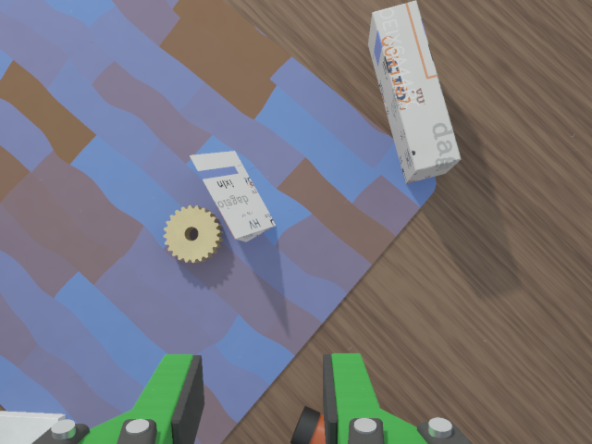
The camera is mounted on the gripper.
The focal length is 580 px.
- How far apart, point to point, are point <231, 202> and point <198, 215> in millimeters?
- 39 mm
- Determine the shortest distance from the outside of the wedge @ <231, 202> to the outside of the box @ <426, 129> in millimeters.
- 114 mm
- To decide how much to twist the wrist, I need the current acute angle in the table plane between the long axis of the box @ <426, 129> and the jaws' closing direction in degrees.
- 76°
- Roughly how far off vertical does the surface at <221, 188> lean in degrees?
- 28°
